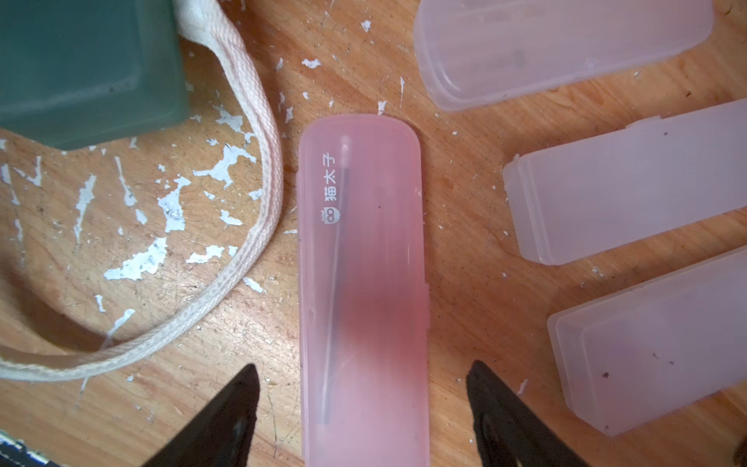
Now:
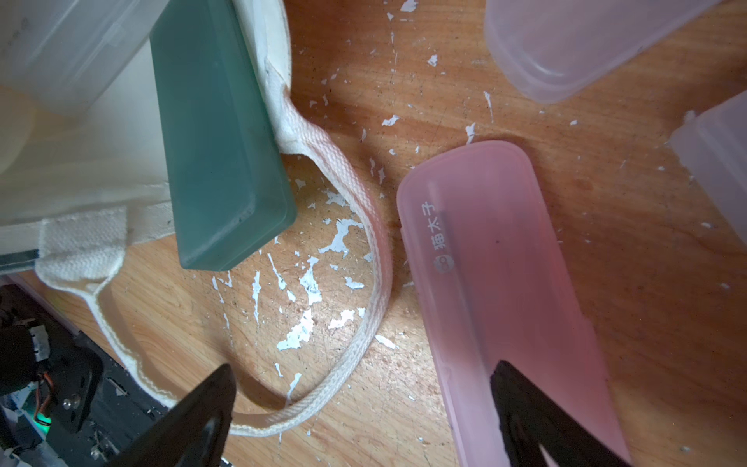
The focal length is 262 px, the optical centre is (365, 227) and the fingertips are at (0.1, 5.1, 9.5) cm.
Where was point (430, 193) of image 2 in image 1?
[336, 144]
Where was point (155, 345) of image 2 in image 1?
out of view
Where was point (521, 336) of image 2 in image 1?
[377, 291]
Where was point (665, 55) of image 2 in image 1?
[515, 110]
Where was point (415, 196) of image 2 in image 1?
[318, 145]
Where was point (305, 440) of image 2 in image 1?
[123, 386]
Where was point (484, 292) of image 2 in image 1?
[358, 249]
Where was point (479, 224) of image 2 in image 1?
[369, 189]
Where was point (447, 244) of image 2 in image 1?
[337, 198]
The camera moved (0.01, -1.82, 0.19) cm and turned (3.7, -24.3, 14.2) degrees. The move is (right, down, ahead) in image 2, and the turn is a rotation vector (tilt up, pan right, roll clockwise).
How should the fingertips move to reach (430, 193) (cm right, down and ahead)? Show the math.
Match in image 1: (336, 144)
Lens distortion: small, but non-square pixels can throw off triangulation
Estimated depth ~ 15.0 cm
Right of the camera = (x - centre x) * depth / focal length = (430 - 365) * 15.0 / 262 = 3.7 cm
Down from the camera = (y - centre y) * depth / focal length = (193 - 227) * 15.0 / 262 = -1.9 cm
From the fingertips = (right, down, depth) - fingertips = (3.7, -1.9, 15.0) - (0.1, 5.1, 9.5) = (3.6, -7.0, 5.5) cm
Is that point where the fingertips would close? no
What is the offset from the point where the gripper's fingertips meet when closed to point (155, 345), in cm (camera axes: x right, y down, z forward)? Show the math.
Match in image 1: out of view, so can't triangulate
Estimated depth ~ 23.9 cm
Right of the camera ~ -19.2 cm
Down from the camera ~ 10.1 cm
From the fingertips = (right, down, depth) - fingertips = (-19.2, 10.1, 23.9) - (0.1, 5.1, 9.5) = (-19.3, 5.0, 14.4) cm
Is that point where the fingertips would close? no
